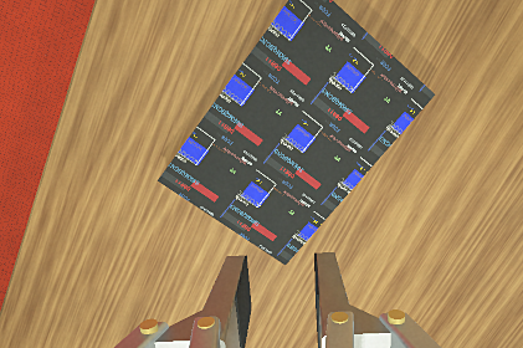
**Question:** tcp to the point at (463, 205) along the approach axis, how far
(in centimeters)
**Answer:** 20.0 cm.

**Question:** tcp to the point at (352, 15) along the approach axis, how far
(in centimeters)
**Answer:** 19.2 cm.

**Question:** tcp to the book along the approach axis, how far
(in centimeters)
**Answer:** 17.1 cm.

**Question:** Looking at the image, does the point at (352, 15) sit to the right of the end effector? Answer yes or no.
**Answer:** Yes.

